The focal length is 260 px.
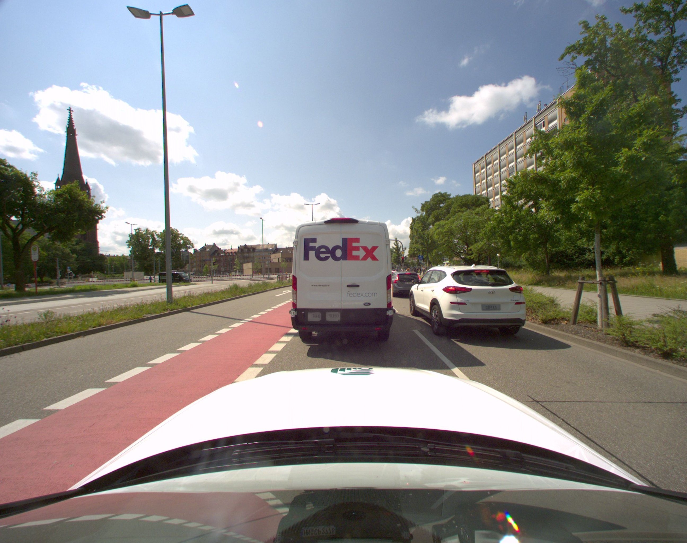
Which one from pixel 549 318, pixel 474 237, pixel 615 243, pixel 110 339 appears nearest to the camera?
pixel 110 339

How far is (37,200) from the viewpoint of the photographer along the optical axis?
21898 millimetres

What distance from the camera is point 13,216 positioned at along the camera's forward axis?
2194 cm

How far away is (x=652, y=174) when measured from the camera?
17.3 feet

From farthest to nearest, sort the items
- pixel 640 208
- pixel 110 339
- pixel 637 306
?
pixel 640 208 → pixel 637 306 → pixel 110 339

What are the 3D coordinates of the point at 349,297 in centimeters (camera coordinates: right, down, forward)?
(2, 50, 484)

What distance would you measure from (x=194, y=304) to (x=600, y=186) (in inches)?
533

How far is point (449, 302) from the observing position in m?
5.59

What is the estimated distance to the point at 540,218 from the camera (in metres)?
6.48

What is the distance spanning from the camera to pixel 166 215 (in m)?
10.7

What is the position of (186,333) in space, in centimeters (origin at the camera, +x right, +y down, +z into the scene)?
(-405, 157, 643)

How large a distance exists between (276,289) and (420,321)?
1526 cm

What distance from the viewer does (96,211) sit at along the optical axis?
24.5 m

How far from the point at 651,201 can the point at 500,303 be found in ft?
46.1

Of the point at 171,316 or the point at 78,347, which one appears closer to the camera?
the point at 78,347

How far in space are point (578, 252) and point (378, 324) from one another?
30783 millimetres

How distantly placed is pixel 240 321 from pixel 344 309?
182 inches

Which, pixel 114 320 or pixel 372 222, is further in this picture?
pixel 114 320

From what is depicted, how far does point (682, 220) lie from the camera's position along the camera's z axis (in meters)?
12.5

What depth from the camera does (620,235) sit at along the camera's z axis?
14.8 metres

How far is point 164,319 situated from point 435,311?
27.2 feet

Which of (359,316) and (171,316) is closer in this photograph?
(359,316)

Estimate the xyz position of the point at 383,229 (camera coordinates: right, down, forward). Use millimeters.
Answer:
(675, -773, 4999)
